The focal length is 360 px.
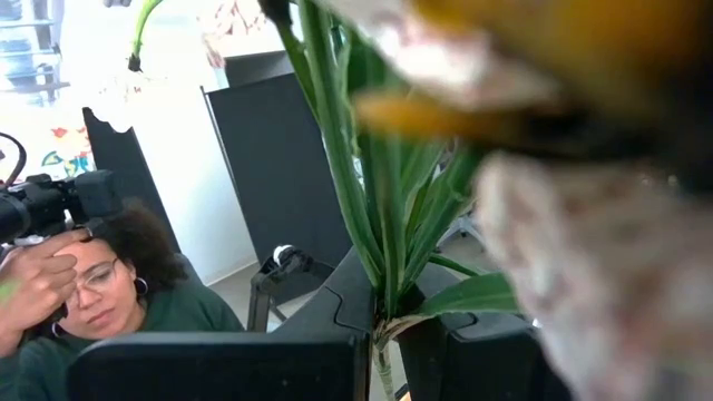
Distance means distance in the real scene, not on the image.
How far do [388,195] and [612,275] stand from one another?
40mm

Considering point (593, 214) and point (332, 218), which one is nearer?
point (593, 214)

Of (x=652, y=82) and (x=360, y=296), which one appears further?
(x=360, y=296)

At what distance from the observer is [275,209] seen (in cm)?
259.3

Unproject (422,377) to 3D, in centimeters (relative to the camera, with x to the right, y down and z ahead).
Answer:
(1.4, 3.6, 7.3)

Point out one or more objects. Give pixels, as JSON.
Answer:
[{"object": "person", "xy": [100, 301]}]

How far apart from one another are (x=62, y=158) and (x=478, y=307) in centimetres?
226.7

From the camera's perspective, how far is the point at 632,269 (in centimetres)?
4.8

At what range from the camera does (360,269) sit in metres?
0.084

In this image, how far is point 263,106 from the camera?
2577 mm

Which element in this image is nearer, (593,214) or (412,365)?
(593,214)

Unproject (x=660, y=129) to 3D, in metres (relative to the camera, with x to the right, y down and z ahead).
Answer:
(0.040, -0.009, 0.047)

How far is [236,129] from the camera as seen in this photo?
2.519 metres

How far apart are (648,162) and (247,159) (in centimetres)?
261.5

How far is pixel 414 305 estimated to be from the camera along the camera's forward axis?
0.075 metres

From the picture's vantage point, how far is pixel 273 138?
2577 mm

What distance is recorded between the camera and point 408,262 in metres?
0.080

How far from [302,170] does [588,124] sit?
2625 millimetres
